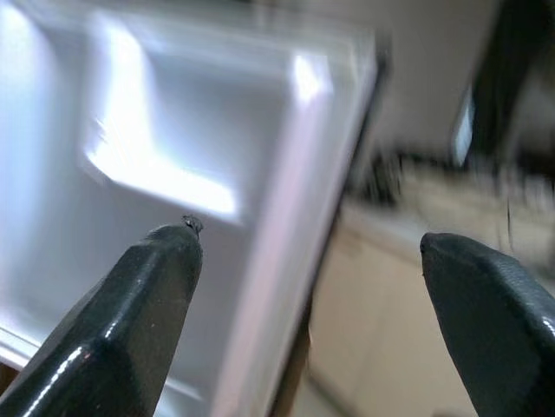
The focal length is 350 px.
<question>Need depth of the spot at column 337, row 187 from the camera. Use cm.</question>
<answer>Roughly 34.8 cm.</answer>
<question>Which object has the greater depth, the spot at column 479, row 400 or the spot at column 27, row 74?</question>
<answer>The spot at column 27, row 74.</answer>
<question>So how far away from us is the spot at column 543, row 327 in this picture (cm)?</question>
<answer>Roughly 6.0 cm.</answer>
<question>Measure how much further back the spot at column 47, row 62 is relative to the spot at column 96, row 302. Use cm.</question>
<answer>Roughly 29.7 cm.</answer>
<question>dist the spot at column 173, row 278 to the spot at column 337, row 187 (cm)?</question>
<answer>Roughly 28.6 cm.</answer>
